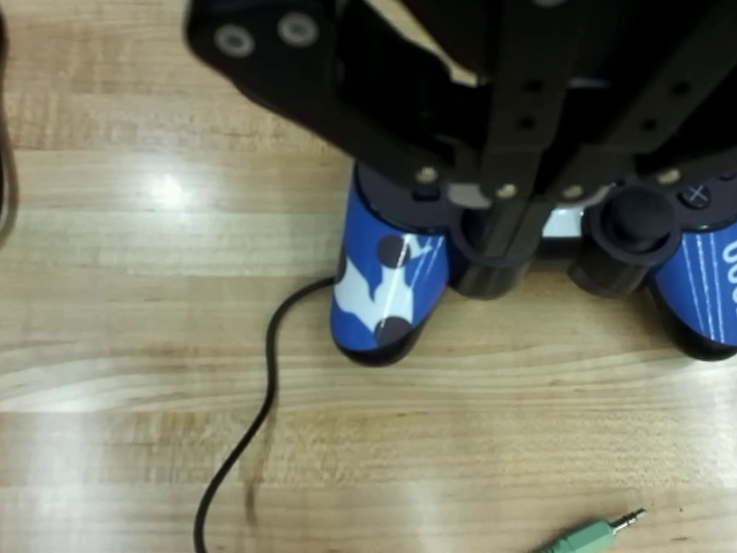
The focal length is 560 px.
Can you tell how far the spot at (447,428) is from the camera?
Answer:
19.3 centimetres.
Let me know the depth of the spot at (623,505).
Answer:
18.8 centimetres.
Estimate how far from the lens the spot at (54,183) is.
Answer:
21.3 centimetres.
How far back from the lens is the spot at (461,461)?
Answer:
19.1 centimetres.
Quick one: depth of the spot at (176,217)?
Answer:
21.0 centimetres.
